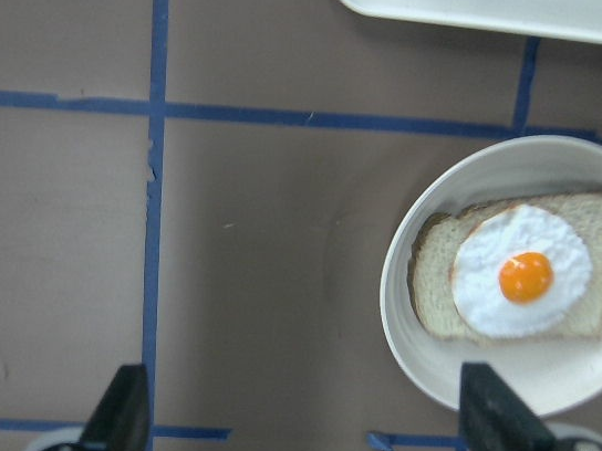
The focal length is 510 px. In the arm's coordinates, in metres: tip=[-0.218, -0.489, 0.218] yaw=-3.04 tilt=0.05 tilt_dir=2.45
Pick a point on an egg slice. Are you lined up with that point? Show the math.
Egg slice: at (520, 269)
Going straight down, the gripper lands at: (269, 235)
Gap right in the image ~ 0.160 m
Gap up in the image ~ -0.020 m
Image right, in the arm's axes = (cos(yaw), sin(yaw)) = (cos(-3.04), sin(-3.04)) = (-0.995, -0.101)
Image up, in the arm's axes = (-sin(yaw), cos(yaw)) = (0.101, -0.995)
Move = gap right * image right + gap up * image up = 0.160 * (-0.995, -0.101) + (-0.020) * (0.101, -0.995) = (-0.161, 0.004) m
Goal = tip + move = (-0.218, -0.489) + (-0.161, 0.004) = (-0.379, -0.485) m
Distance to move = sqrt((-0.161)**2 + 0.004**2) = 0.161 m
Lined up (within 0.02 m)? 0.161 >= 0.02, so no
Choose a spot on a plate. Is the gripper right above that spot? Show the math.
Plate: at (556, 376)
Going straight down, the gripper lands at: (269, 235)
Gap right in the image ~ 0.203 m
Gap up in the image ~ -0.109 m
Image right, in the arm's axes = (cos(yaw), sin(yaw)) = (cos(-3.04), sin(-3.04)) = (-0.995, -0.101)
Image up, in the arm's axes = (-sin(yaw), cos(yaw)) = (0.101, -0.995)
Move = gap right * image right + gap up * image up = 0.203 * (-0.995, -0.101) + (-0.109) * (0.101, -0.995) = (-0.213, 0.088) m
Goal = tip + move = (-0.218, -0.489) + (-0.213, 0.088) = (-0.431, -0.401) m
Distance to move = sqrt((-0.213)**2 + 0.088**2) = 0.230 m
Lined up (within 0.02 m)? 0.230 >= 0.02, so no
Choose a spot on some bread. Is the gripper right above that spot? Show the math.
Bread: at (584, 210)
Going straight down, the gripper lands at: (269, 235)
Gap right in the image ~ 0.206 m
Gap up in the image ~ 0.015 m
Image right, in the arm's axes = (cos(yaw), sin(yaw)) = (cos(-3.04), sin(-3.04)) = (-0.995, -0.101)
Image up, in the arm's axes = (-sin(yaw), cos(yaw)) = (0.101, -0.995)
Move = gap right * image right + gap up * image up = 0.206 * (-0.995, -0.101) + 0.015 * (0.101, -0.995) = (-0.203, -0.036) m
Goal = tip + move = (-0.218, -0.489) + (-0.203, -0.036) = (-0.421, -0.525) m
Distance to move = sqrt((-0.203)**2 + (-0.036)**2) = 0.206 m
Lined up (within 0.02 m)? 0.206 >= 0.02, so no
